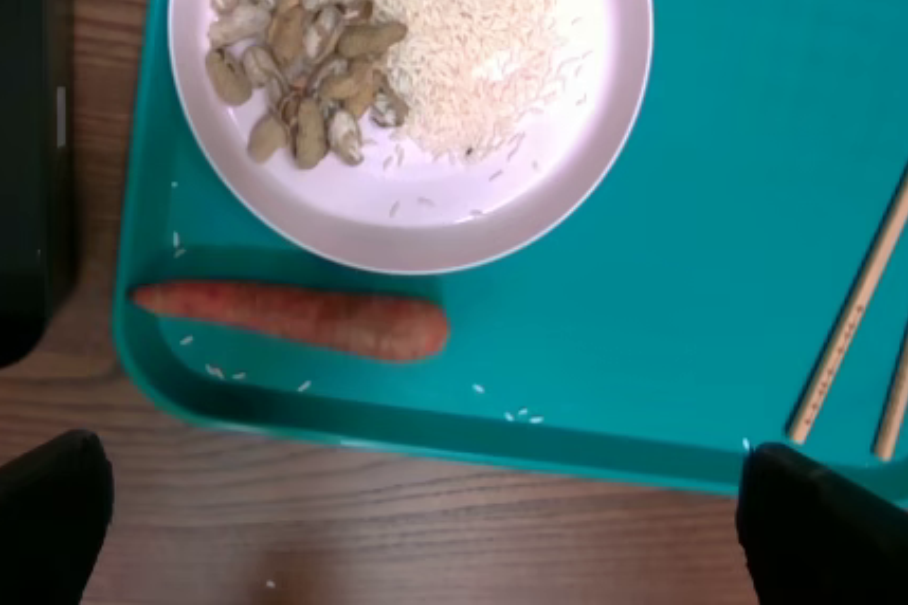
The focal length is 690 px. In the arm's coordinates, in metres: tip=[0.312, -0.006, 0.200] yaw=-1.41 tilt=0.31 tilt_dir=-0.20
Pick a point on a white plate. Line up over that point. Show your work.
White plate: pixel (428, 216)
Where the gripper would land: (373, 228)
Gap right in the image: about 0.023 m
Gap up in the image: about 0.004 m
Image right, in the arm's axes = (cos(yaw), sin(yaw)) = (cos(-1.41), sin(-1.41)) = (0.160, -0.987)
Image up, in the arm's axes = (-sin(yaw), cos(yaw)) = (0.987, 0.160)
Move = gap right * image right + gap up * image up = 0.023 * (0.160, -0.987) + 0.004 * (0.987, 0.160) = (0.008, -0.022) m
Target = tip + move = (0.312, -0.006) + (0.008, -0.022) = (0.320, -0.028) m
Distance to move = sqrt(0.008^2 + (-0.022)^2) = 0.023 m
Lined up already (within 0.02 m)? 0.023 >= 0.02, so no
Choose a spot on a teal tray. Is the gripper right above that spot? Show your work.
Teal tray: pixel (640, 331)
Where the gripper would land: (373, 228)
Gap right in the image: about 0.123 m
Gap up in the image: about -0.050 m
Image right, in the arm's axes = (cos(yaw), sin(yaw)) = (cos(-1.41), sin(-1.41)) = (0.160, -0.987)
Image up, in the arm's axes = (-sin(yaw), cos(yaw)) = (0.987, 0.160)
Move = gap right * image right + gap up * image up = 0.123 * (0.160, -0.987) + (-0.050) * (0.987, 0.160) = (-0.030, -0.129) m
Target = tip + move = (0.312, -0.006) + (-0.030, -0.129) = (0.282, -0.135) m
Distance to move = sqrt((-0.030)^2 + (-0.129)^2) = 0.132 m
Lined up (within 0.02 m)? 0.132 >= 0.02, so no
